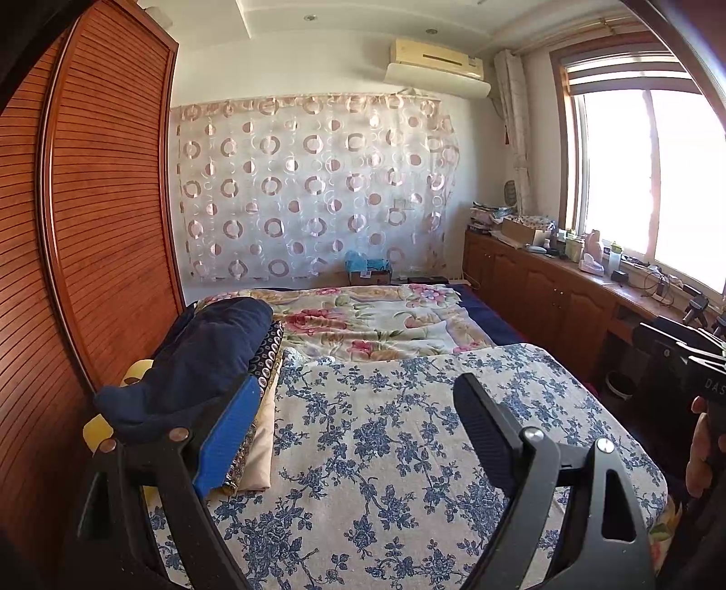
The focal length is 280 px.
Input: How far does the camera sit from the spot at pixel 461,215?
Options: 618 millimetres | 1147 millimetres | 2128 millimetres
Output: 2128 millimetres
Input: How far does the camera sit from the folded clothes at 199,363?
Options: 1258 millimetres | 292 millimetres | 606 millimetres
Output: 292 millimetres
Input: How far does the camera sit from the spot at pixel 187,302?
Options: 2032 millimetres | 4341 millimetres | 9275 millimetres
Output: 2032 millimetres
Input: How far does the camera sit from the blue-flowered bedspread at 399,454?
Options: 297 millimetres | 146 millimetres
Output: 297 millimetres
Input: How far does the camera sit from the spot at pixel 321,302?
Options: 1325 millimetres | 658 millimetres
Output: 1325 millimetres
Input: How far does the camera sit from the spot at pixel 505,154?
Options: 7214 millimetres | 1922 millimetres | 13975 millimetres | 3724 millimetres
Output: 1922 millimetres
